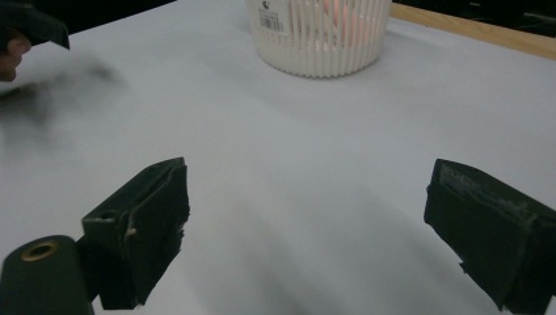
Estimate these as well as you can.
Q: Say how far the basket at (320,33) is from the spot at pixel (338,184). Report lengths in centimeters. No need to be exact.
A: Roughly 14 cm
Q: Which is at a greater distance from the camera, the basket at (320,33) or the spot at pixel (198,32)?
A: The spot at pixel (198,32)
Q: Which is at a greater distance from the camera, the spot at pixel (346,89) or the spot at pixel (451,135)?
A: The spot at pixel (346,89)
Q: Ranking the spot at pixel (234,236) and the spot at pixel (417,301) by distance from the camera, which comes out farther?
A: The spot at pixel (234,236)
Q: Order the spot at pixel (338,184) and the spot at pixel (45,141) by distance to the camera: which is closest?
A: The spot at pixel (338,184)
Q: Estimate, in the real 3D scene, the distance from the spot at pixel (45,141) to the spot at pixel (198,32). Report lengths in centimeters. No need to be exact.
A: Roughly 24 cm
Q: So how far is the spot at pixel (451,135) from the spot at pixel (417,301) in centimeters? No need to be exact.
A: Roughly 13 cm
